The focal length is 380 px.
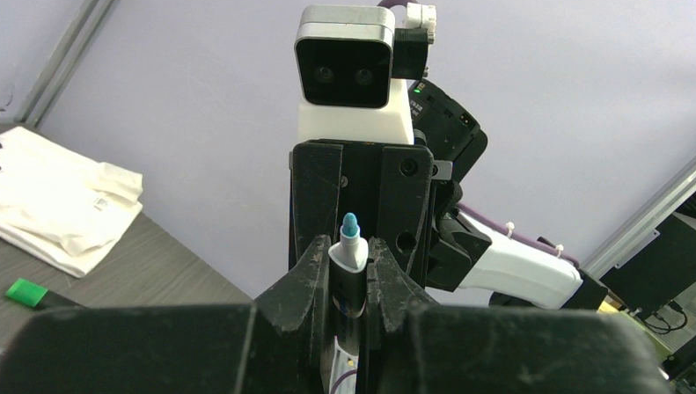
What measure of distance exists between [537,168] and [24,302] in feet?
2.618

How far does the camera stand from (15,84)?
0.678 metres

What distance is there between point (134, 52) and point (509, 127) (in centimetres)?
71.3

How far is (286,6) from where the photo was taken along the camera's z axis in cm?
67.9

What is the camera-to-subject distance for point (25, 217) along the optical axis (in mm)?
511

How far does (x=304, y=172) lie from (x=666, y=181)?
2.661 feet

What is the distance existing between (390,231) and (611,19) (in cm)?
72.9

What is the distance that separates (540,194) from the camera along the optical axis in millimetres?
714

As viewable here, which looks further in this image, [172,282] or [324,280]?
[172,282]

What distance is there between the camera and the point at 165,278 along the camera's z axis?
636 mm

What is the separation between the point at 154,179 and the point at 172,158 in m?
0.058

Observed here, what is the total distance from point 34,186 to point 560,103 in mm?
868

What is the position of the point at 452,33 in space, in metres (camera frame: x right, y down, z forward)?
(0.186, -0.289, 0.670)

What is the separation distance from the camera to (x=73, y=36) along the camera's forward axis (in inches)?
27.17

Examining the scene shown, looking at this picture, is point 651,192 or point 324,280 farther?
point 651,192

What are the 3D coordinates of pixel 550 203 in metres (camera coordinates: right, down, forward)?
(0.387, 0.013, 0.717)

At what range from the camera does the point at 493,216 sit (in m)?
0.729

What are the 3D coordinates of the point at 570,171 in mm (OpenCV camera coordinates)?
(418, -47, 703)

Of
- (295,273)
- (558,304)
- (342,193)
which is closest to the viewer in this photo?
(295,273)

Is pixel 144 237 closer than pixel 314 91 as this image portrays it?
No

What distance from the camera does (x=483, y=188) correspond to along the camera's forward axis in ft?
2.361

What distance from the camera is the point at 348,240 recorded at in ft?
0.370

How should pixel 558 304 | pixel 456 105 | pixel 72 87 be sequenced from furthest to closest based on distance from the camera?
pixel 72 87
pixel 558 304
pixel 456 105
